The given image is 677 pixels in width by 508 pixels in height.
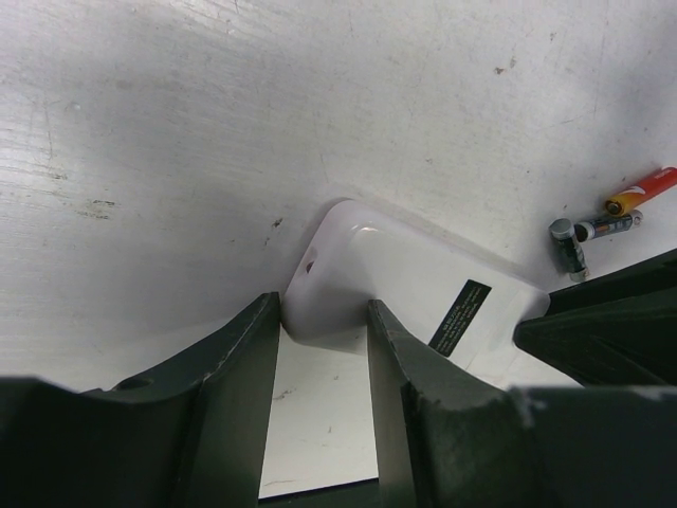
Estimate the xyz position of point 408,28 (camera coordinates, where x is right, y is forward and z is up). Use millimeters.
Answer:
(23, 130, 73)

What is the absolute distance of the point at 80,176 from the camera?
0.11 m

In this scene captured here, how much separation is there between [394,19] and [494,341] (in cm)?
14.2

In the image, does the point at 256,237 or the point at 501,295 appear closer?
the point at 256,237

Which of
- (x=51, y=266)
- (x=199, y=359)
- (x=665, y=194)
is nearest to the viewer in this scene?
(x=199, y=359)

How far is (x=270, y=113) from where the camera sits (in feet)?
0.41

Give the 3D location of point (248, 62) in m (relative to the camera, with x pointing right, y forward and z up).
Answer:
(-0.025, 0.116, 0.055)

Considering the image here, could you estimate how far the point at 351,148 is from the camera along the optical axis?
0.14 metres

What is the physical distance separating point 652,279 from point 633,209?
2.31 inches

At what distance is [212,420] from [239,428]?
2.2 centimetres

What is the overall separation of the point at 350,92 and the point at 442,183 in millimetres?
54

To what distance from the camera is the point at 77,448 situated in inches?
1.61

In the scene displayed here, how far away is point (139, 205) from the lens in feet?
0.39

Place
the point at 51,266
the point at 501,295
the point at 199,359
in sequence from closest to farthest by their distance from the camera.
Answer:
1. the point at 199,359
2. the point at 51,266
3. the point at 501,295

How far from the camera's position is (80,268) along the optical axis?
12.1 centimetres

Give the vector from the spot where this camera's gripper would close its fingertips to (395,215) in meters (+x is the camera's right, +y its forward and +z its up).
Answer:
(0.027, 0.010, 0.034)

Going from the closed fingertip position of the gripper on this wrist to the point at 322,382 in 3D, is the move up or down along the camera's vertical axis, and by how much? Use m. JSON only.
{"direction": "down", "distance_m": 0.037}

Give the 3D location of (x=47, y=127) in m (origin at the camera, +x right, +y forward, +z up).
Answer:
(-0.072, 0.103, 0.033)

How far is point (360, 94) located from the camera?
13.3 centimetres

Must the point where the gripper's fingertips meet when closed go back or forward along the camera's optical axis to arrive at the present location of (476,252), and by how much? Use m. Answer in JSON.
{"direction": "forward", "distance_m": 0.038}

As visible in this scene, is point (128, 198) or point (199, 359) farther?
point (128, 198)

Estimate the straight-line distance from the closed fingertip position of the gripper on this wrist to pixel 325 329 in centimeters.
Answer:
0.8

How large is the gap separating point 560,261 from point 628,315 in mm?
66

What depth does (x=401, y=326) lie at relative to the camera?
4.38 inches

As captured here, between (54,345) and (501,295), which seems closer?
(54,345)

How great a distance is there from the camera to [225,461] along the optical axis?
0.08 m

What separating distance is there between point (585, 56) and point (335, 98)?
0.359ft
